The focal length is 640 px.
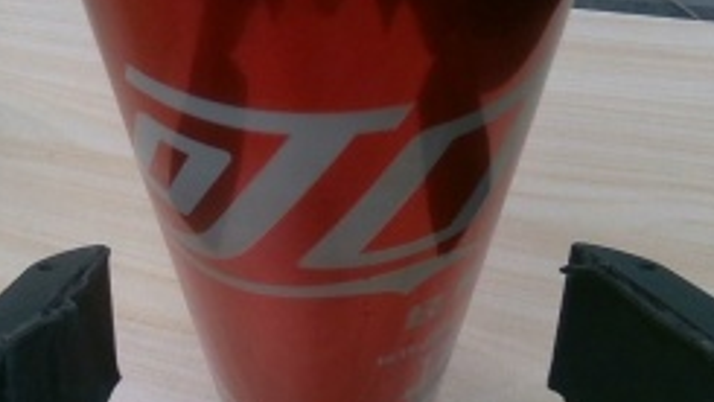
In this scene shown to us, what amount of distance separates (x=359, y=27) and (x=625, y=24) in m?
0.255

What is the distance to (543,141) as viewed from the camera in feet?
0.766

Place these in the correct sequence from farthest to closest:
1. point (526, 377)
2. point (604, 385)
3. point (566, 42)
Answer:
1. point (566, 42)
2. point (526, 377)
3. point (604, 385)

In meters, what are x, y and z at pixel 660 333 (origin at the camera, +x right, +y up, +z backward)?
(0.036, -0.016, -0.081)

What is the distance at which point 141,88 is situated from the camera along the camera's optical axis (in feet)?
0.211

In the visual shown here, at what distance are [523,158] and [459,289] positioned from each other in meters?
0.138

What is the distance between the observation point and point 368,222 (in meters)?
0.073

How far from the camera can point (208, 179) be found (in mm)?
70

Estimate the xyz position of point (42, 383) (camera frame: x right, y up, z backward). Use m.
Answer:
(-0.037, -0.021, -0.069)

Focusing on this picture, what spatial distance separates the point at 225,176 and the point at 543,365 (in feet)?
0.449

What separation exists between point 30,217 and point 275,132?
0.579ft

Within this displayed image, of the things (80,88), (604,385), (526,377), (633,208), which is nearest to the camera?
(604,385)

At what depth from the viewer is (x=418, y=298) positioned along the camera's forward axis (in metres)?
0.091

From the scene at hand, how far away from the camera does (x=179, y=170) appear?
0.071 meters

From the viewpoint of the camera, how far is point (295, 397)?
0.364 ft

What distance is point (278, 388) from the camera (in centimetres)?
10.6

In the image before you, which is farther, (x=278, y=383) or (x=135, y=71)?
(x=278, y=383)

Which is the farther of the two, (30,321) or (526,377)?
(526,377)

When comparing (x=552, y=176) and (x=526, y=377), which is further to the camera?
(x=552, y=176)

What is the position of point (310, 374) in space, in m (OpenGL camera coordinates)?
(-0.008, -0.029, -0.103)

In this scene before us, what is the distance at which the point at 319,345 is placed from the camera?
0.095 m
